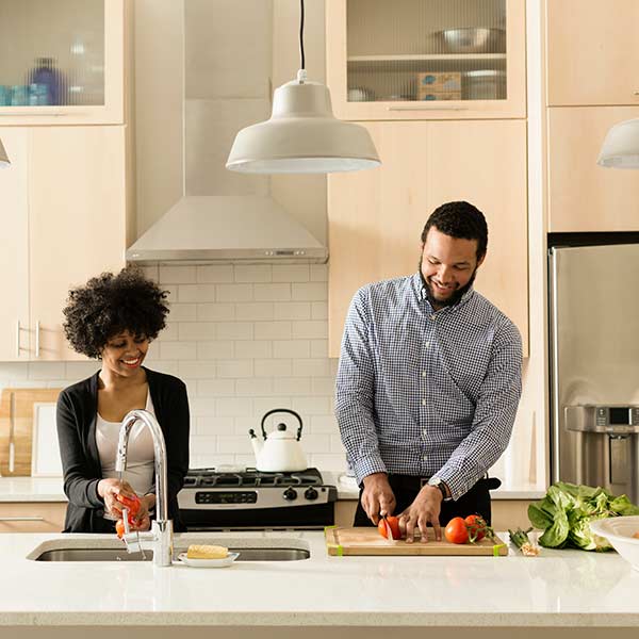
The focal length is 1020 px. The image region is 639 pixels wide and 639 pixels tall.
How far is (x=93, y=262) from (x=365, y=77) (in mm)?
1367

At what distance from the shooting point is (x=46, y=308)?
4207mm

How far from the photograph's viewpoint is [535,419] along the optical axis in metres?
4.04

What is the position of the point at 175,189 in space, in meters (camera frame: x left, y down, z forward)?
(0.65, -0.59, 4.57)

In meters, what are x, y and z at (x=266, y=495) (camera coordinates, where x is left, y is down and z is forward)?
(0.20, 0.67, 3.88)

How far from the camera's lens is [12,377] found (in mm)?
4566

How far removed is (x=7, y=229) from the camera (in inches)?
166

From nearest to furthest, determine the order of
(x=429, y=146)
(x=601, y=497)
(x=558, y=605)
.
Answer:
(x=558, y=605) < (x=601, y=497) < (x=429, y=146)

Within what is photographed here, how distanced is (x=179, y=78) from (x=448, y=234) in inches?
89.8

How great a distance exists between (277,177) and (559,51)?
134cm

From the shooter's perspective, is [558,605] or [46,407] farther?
[46,407]

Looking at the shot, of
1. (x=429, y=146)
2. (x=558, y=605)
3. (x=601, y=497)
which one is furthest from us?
(x=429, y=146)

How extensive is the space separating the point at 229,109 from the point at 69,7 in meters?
0.80

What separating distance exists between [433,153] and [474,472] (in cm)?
186

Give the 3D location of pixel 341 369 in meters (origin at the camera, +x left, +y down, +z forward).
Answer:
(-0.06, 0.14, 2.96)

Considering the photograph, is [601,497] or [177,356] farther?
[177,356]

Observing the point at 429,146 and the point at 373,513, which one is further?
the point at 429,146

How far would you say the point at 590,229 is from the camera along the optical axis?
3969 mm

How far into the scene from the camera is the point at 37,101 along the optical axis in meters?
4.25

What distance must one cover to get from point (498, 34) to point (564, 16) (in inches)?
12.9

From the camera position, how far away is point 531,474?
4.14 m

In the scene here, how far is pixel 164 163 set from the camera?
15.0ft

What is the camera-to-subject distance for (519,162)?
420 cm
